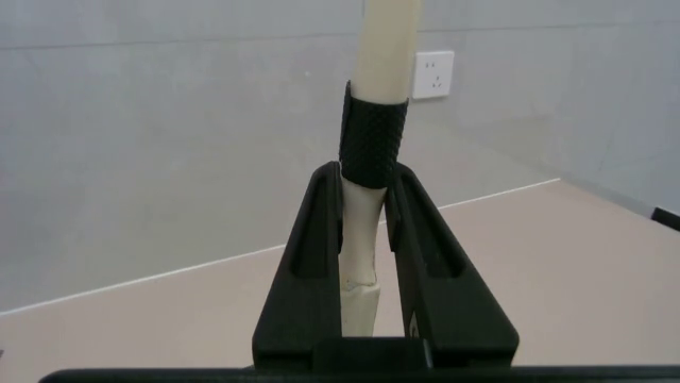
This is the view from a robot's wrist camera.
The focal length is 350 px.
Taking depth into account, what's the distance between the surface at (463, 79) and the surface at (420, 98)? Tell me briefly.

7.6 cm

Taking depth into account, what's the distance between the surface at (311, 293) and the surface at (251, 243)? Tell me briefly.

48.9 cm

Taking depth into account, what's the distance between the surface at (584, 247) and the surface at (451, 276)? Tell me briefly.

58.8 cm

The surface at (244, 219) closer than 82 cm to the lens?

Yes.

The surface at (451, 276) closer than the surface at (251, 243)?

Yes.

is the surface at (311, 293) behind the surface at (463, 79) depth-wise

No.

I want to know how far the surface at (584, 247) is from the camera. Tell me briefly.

Depth: 54.2 cm.

